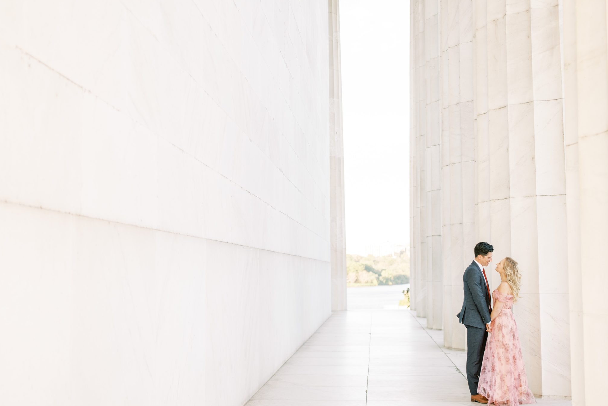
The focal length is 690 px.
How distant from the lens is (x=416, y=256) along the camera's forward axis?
2994 cm

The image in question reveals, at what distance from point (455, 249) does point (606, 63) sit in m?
12.9

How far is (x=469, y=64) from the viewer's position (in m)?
17.2

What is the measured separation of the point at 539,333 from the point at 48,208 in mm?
9039

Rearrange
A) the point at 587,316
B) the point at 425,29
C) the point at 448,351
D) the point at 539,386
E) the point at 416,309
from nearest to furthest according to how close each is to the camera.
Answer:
the point at 587,316 → the point at 539,386 → the point at 448,351 → the point at 425,29 → the point at 416,309

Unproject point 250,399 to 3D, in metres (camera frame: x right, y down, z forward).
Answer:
(-0.78, 2.87, 10.16)

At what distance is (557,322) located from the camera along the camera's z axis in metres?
11.1

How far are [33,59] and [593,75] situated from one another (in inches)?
155

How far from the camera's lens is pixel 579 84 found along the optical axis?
5.33m

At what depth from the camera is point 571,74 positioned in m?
5.55

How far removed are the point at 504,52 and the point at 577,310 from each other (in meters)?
7.57

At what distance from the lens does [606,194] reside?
505 cm

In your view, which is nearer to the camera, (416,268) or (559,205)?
(559,205)

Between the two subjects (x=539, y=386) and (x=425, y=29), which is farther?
(x=425, y=29)

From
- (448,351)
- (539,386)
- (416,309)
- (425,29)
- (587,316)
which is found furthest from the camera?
(416,309)

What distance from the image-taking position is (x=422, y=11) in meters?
27.8

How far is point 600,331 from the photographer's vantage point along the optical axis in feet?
16.7

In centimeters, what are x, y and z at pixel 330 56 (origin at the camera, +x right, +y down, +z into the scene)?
(124, -687, 3211)

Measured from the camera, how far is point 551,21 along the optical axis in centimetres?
1152

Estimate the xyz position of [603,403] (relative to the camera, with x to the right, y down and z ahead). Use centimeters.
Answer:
(220, 147, 507)

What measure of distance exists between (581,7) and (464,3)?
12447mm

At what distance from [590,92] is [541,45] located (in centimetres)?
684

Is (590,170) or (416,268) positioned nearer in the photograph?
(590,170)
